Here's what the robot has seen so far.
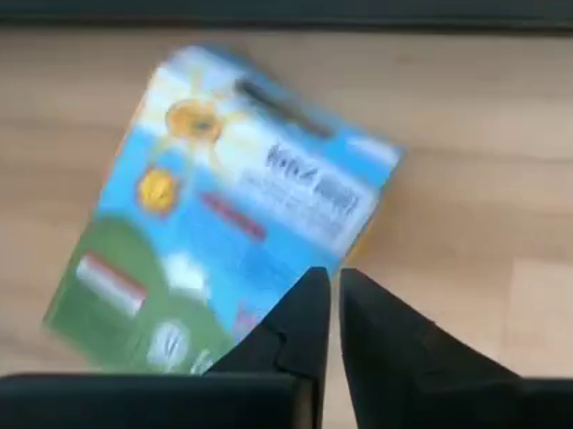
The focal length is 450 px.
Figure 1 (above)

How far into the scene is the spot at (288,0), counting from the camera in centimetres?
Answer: approximately 12.8 cm
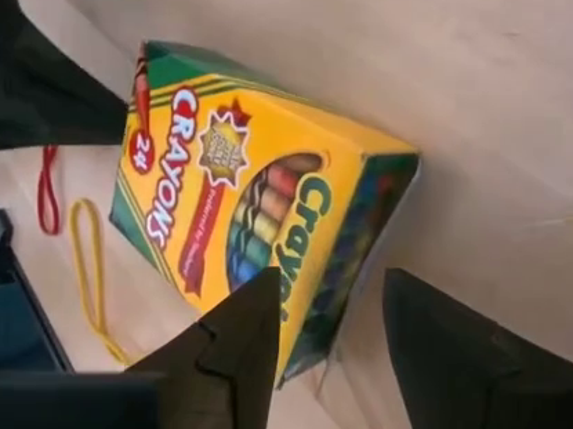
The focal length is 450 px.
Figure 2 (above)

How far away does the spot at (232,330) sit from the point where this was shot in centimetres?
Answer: approximately 7.2 cm
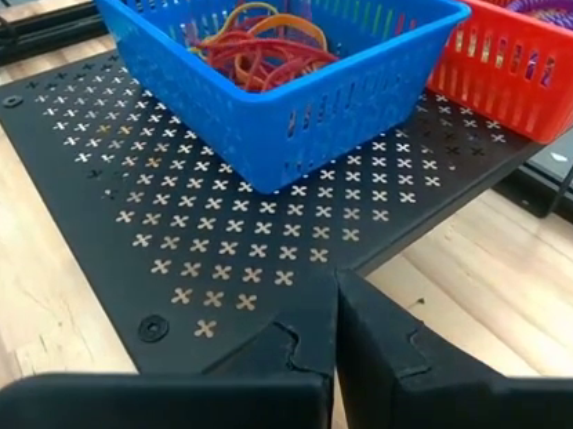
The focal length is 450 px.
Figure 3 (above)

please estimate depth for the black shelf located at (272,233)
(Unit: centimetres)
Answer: approximately 17.3 cm
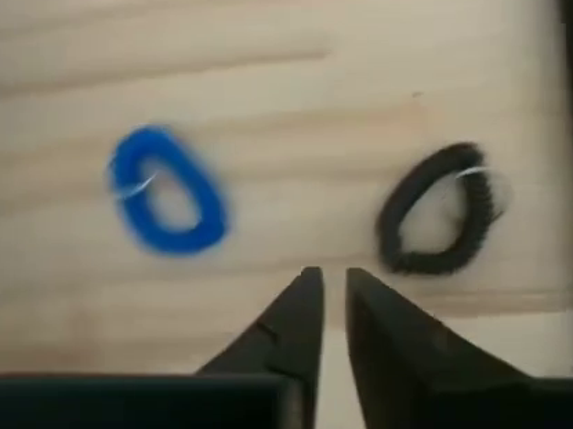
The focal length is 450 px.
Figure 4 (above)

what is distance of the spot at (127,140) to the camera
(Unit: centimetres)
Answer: approximately 19.6 cm
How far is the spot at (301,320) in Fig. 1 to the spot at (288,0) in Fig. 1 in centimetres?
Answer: approximately 9.6 cm
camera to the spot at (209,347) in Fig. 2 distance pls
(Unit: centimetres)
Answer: approximately 6.7 cm
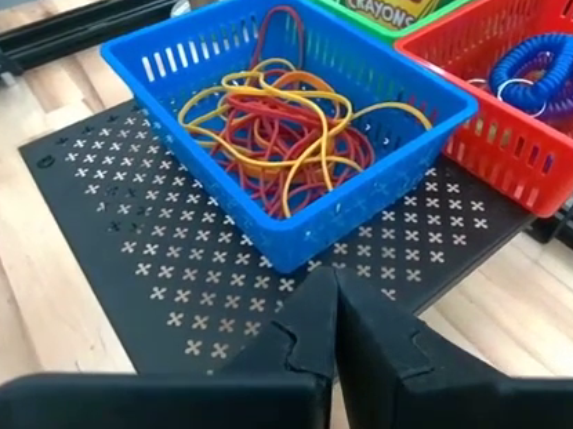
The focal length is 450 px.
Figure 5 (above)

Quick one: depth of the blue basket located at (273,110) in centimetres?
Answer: approximately 24.5 cm
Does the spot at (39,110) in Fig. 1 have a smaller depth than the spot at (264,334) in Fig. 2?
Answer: no
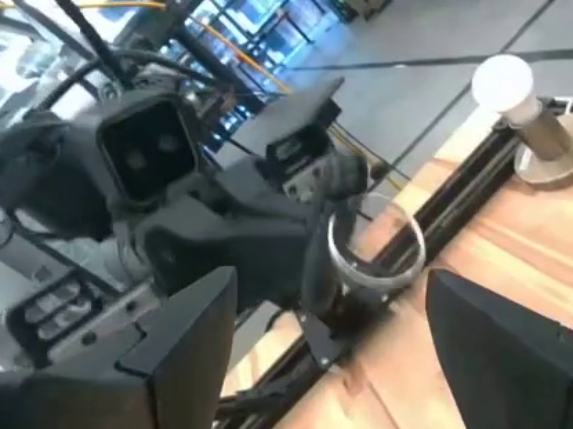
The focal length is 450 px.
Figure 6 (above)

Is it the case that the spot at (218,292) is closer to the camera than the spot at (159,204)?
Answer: yes
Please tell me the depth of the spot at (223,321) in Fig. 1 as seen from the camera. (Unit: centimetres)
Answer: approximately 12.6 cm
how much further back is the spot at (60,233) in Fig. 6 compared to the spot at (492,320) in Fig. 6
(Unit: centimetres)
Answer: approximately 18.2 cm
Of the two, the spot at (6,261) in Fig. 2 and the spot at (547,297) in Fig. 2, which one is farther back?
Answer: the spot at (6,261) in Fig. 2
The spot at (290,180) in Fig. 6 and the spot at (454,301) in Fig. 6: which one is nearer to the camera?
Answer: the spot at (454,301) in Fig. 6
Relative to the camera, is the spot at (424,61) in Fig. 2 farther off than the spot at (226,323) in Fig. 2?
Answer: yes
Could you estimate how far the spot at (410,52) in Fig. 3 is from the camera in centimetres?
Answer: approximately 16.6 cm
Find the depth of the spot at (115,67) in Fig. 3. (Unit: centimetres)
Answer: approximately 26.6 cm
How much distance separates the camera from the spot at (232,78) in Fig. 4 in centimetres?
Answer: approximately 19.2 cm
